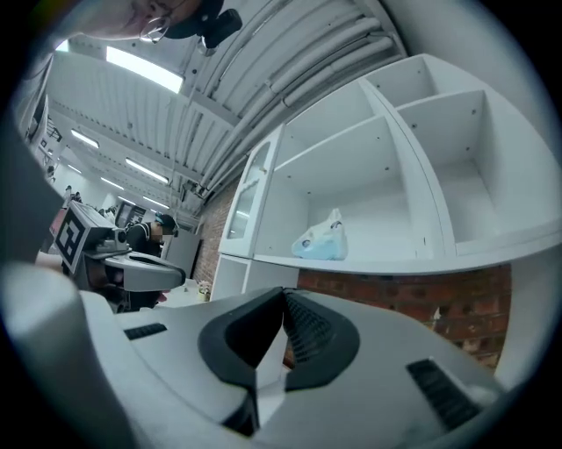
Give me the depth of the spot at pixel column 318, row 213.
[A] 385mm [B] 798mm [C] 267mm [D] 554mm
[D] 554mm
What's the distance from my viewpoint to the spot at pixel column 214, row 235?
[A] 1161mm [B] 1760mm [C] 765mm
[B] 1760mm
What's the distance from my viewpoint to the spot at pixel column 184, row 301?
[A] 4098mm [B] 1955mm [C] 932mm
[C] 932mm
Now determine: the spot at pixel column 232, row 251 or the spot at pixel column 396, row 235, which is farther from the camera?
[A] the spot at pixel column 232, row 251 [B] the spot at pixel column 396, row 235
[A] the spot at pixel column 232, row 251
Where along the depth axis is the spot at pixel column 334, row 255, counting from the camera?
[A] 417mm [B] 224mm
[B] 224mm
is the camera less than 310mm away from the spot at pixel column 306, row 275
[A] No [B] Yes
[A] No
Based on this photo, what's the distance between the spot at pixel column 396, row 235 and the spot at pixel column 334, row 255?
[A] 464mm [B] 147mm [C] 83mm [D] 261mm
[D] 261mm
